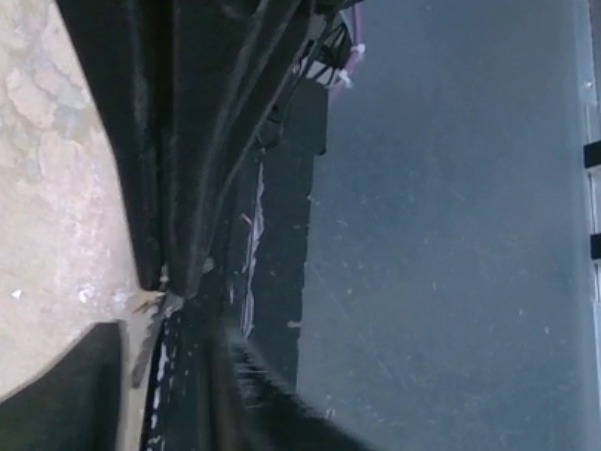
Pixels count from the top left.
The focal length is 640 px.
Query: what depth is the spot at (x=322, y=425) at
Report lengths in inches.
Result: That's 3.5 inches.
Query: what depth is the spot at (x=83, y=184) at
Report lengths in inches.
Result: That's 16.2 inches.
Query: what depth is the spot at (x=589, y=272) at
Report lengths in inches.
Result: That's 30.3 inches.
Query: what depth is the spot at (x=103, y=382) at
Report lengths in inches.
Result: That's 4.3 inches.
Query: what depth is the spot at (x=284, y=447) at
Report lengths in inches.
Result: That's 3.0 inches.
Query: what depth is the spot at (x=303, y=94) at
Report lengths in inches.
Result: That's 21.6 inches.
